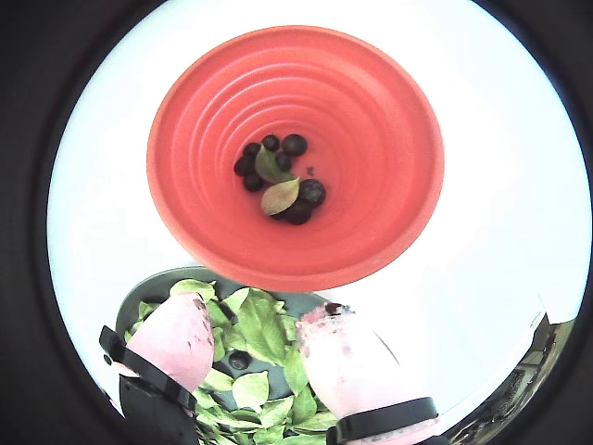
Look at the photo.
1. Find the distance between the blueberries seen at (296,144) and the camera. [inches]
The distance between the lens and the blueberries seen at (296,144) is 8.6 in.
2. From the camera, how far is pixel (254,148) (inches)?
Relative to the camera, pixel (254,148) sits at a depth of 8.5 in.
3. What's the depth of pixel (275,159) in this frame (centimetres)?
In this image, the depth of pixel (275,159) is roughly 21.5 cm.
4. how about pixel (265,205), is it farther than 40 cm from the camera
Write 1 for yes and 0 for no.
0
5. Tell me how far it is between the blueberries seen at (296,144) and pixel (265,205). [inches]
A string stretched from the blueberries seen at (296,144) to pixel (265,205) would measure 2.0 in.
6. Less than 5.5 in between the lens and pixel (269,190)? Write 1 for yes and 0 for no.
0
